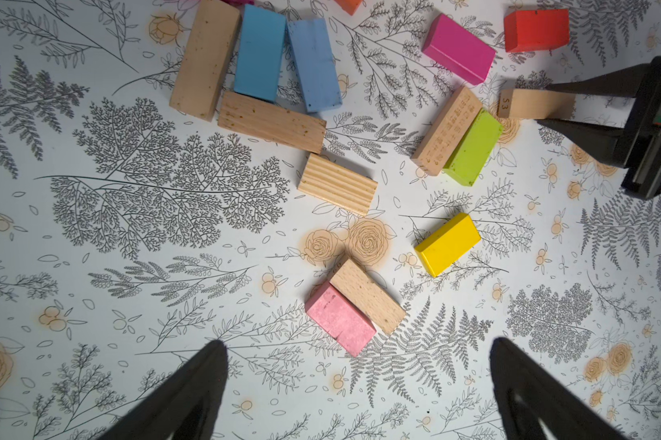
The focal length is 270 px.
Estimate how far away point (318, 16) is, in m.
0.213
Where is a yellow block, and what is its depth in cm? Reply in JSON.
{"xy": [443, 248], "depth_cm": 24.5}
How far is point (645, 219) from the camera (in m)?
0.327
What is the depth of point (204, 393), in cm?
8.2
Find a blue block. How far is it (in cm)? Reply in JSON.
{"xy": [309, 37], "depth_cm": 19.9}
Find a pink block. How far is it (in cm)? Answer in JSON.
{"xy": [454, 47], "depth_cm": 22.8}
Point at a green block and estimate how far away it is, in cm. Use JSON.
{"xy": [467, 159], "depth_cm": 24.2}
